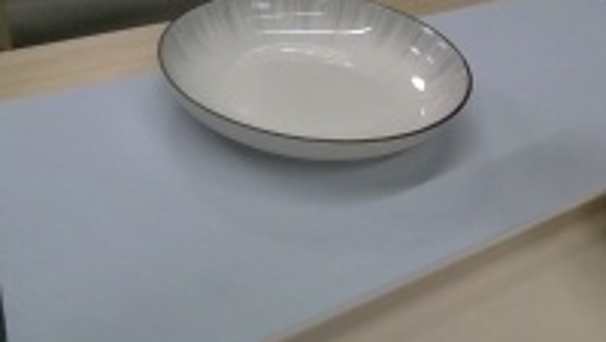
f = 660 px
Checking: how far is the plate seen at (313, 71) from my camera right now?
about 42.4 centimetres

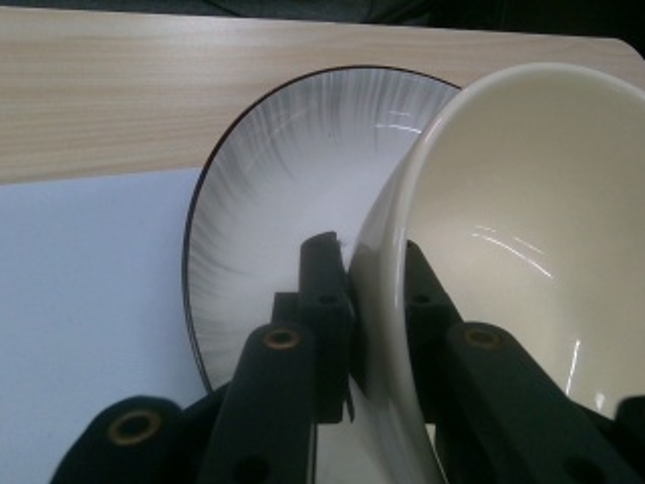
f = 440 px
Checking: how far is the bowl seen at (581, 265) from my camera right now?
about 13.1 centimetres

